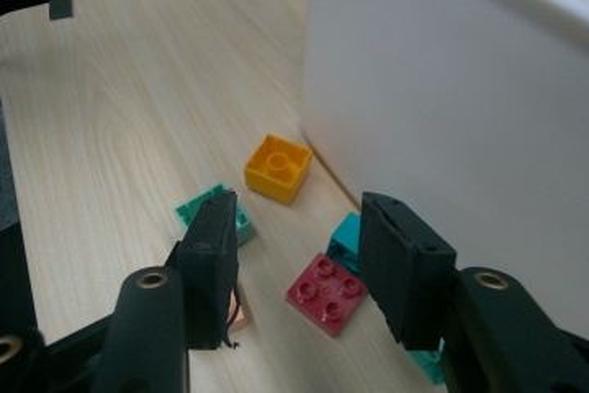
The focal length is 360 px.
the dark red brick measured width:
3.2 centimetres
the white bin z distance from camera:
11.7 centimetres
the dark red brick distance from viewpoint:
18.3 centimetres
